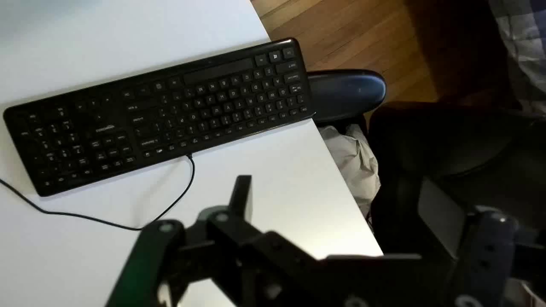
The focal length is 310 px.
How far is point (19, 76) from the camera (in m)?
0.45
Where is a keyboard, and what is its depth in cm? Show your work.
Position in the image: (91, 133)
Edge pixels: (19, 153), (307, 81)
Span in pixels = √((307 - 19)² + (153 - 81)²) = 297 px
Real span ≈ 45.1 cm
Distance from the camera = focal length · real span / span in pixels = 310 · 45.1 / 297 = 47.1 cm
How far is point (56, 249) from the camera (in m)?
0.52
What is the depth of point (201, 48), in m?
0.50
